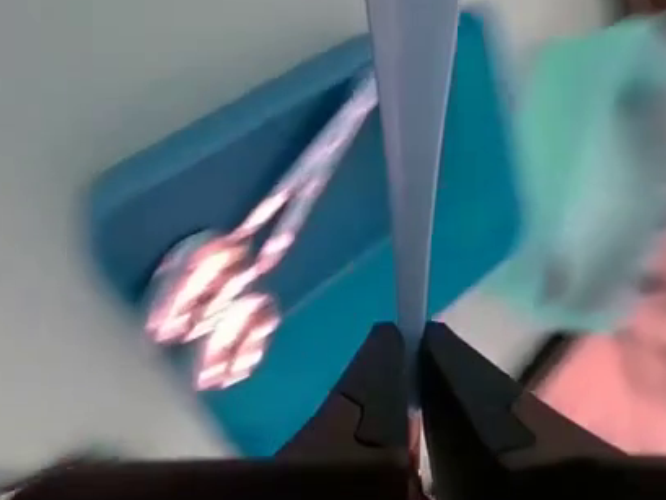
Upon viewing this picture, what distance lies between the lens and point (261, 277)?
0.874 feet

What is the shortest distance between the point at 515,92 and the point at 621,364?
2.93 m

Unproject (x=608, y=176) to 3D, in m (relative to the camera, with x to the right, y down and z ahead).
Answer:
(0.222, -0.059, 0.420)

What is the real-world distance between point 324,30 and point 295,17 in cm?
1.7

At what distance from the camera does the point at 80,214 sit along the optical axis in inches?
8.60

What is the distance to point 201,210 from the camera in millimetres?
244

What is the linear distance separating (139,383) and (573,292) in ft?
1.06

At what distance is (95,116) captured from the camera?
0.21 meters

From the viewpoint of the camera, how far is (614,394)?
9.376ft

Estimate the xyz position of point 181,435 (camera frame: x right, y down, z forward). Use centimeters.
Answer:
(-7.9, 9.7, 27.4)

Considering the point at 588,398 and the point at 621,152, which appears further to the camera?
the point at 588,398

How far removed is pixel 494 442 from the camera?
0.197 ft

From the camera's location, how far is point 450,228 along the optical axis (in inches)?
11.75

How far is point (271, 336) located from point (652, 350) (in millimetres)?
3348

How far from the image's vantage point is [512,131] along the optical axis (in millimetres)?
253

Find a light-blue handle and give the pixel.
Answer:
[412, 121]

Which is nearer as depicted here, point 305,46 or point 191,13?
point 191,13

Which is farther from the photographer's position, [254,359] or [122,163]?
[254,359]
